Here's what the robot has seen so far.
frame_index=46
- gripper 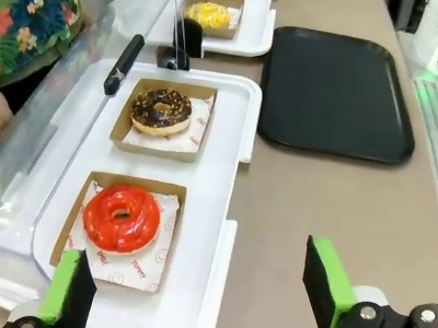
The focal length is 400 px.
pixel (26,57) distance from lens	69.4 cm.
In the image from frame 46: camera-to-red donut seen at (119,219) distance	47.1 cm.
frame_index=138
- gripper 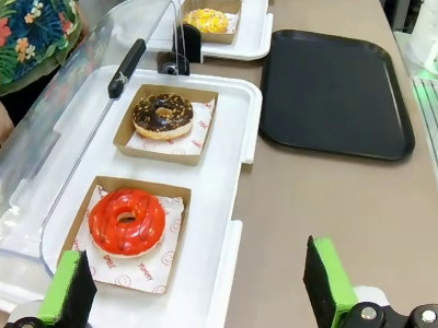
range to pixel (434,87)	92.8 cm.
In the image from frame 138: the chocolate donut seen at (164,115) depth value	59.3 cm.
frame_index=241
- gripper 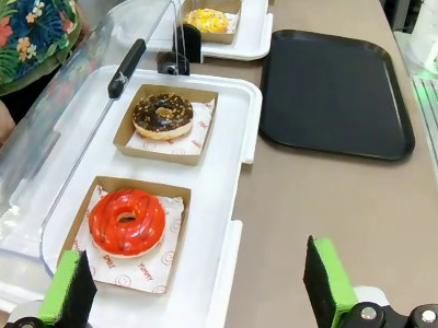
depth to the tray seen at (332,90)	69.0 cm.
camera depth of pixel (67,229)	47.7 cm.
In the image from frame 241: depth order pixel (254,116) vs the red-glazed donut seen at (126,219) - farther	Pixel (254,116).
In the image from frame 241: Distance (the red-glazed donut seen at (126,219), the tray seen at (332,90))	43.6 cm.
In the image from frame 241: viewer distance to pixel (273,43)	78.8 cm.
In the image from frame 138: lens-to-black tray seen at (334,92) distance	68.7 cm.
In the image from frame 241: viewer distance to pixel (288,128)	62.3 cm.
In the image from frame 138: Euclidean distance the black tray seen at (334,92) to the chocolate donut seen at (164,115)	31.0 cm.
